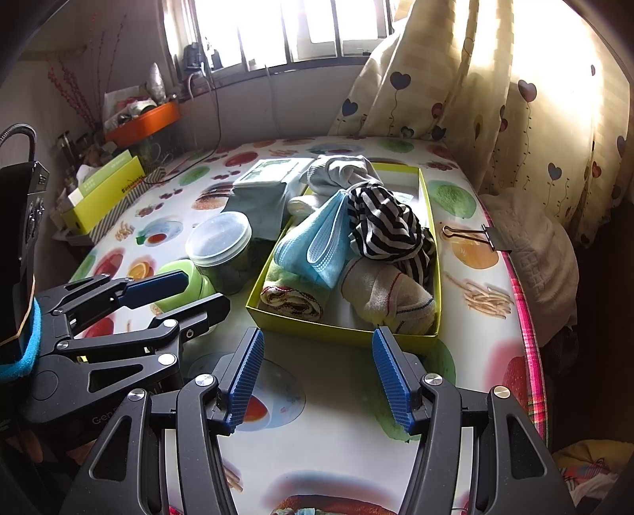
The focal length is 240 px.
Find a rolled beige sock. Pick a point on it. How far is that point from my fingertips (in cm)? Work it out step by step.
Where the fingertips would meet: pixel (318, 336), depth ≈ 12.9 cm
Rolled beige sock: pixel (388, 297), depth ≈ 16.3 cm
Ahead = object depth - fingertip depth = 16.3 - 12.9 = 3.4 cm
Right of the fingertips ≈ 4.9 cm
Down from the fingertips ≈ -1.7 cm
Distance = √(ahead² + right² + down²) = √(3.4² + 4.9² + (-1.7)²) = 6.2 cm
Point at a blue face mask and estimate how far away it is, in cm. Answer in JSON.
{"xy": [317, 246], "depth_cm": 18.8}
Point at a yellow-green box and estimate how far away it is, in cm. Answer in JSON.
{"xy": [345, 333], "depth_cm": 17.2}
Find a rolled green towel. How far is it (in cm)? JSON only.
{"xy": [293, 293], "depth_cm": 18.8}
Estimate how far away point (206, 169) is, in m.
0.53
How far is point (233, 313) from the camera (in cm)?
23.0
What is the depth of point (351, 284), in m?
0.19
